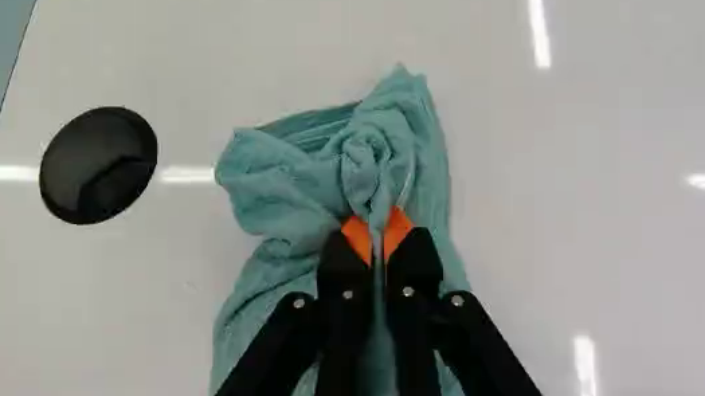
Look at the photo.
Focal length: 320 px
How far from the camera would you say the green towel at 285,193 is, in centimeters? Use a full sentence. The camera sees the green towel at 285,193 at a depth of 17.2 cm.
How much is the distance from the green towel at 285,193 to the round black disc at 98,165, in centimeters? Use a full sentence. The Euclidean distance from the green towel at 285,193 to the round black disc at 98,165 measures 16.5 cm.
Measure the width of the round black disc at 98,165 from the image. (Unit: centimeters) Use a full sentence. The round black disc at 98,165 has a width of 9.0 cm.
